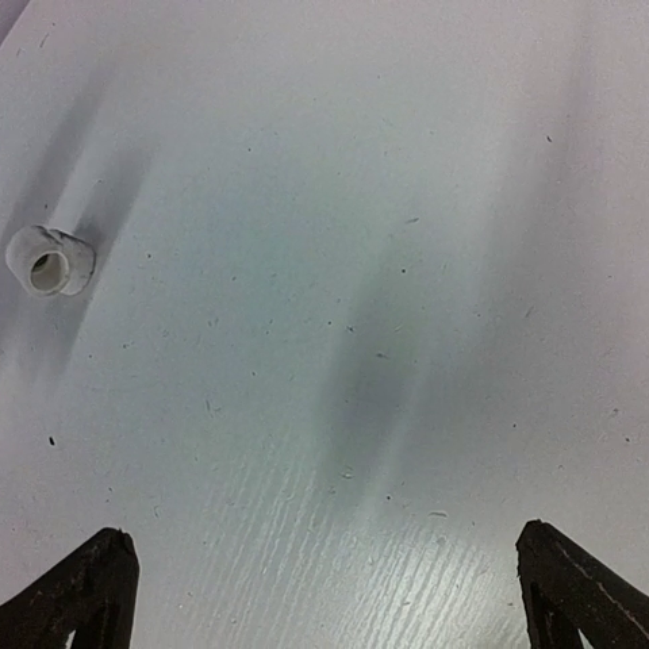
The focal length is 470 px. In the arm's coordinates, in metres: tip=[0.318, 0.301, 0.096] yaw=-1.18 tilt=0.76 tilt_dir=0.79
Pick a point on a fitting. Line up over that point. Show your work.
Fitting: pixel (50, 261)
Spot straight below the gripper: (411, 496)
Error right in the picture ≈ -0.191 m
Error up in the picture ≈ 0.119 m
Picture right, in the arm's axes = (cos(yaw), sin(yaw)) = (cos(-1.18), sin(-1.18)) = (0.381, -0.925)
Picture up, in the arm's axes = (-sin(yaw), cos(yaw)) = (0.925, 0.381)
Move = error right × picture right + error up × picture up = -0.191 × (0.381, -0.925) + 0.119 × (0.925, 0.381) = (0.037, 0.222) m
Target = tip + move = (0.318, 0.301) + (0.037, 0.222) = (0.355, 0.523) m
Length of the move = √(0.037² + 0.222²) = 0.225 m
Lined up before moving (within 0.02 m)? 0.225 ≥ 0.02, so no
